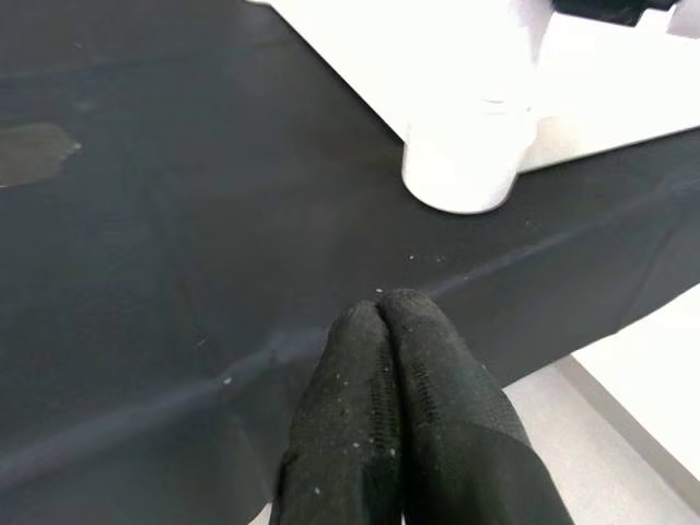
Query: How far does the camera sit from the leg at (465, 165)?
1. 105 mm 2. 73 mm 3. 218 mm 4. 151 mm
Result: 3.
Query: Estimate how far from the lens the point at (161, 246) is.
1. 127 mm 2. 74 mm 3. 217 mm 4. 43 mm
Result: 3.
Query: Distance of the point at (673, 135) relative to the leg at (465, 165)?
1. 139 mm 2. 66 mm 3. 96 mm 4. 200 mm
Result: 4.
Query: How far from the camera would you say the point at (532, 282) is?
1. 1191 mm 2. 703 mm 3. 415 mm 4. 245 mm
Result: 4.
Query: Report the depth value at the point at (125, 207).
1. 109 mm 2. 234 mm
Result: 2.
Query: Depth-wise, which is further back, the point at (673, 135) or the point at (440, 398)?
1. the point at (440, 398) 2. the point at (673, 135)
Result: 2.
